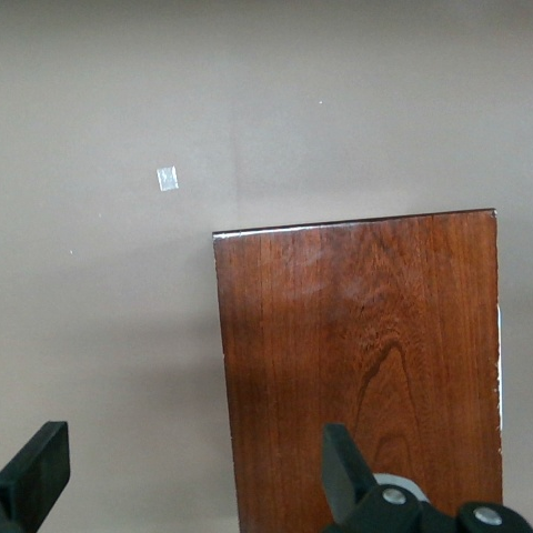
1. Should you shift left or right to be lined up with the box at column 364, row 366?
My answer: right.
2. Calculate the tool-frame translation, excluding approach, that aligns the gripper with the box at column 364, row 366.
It's 140 millimetres to the right and 46 millimetres down.
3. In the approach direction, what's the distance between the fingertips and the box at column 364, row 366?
Close to 227 millimetres.
